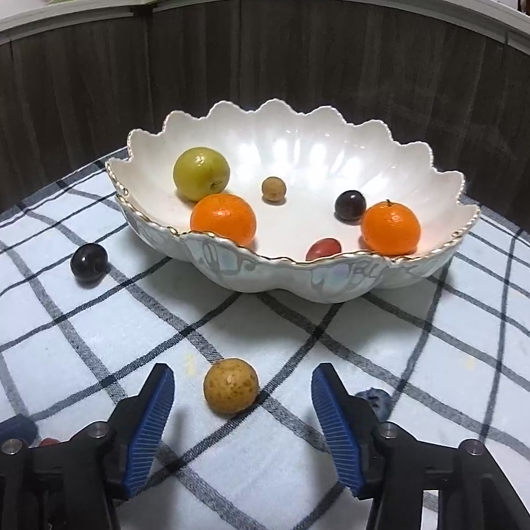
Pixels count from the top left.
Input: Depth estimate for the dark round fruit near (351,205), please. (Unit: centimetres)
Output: It's 24.1 centimetres away.
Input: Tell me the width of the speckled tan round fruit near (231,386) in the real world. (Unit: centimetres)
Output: 2.7 centimetres or so.
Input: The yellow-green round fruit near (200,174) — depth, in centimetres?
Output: It's about 23.6 centimetres away.
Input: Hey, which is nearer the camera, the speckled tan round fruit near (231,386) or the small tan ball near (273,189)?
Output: The speckled tan round fruit is nearer.
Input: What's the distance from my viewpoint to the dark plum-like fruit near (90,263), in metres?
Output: The depth is 0.195 metres.
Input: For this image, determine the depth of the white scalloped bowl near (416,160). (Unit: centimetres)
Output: I'd say 25.1 centimetres.
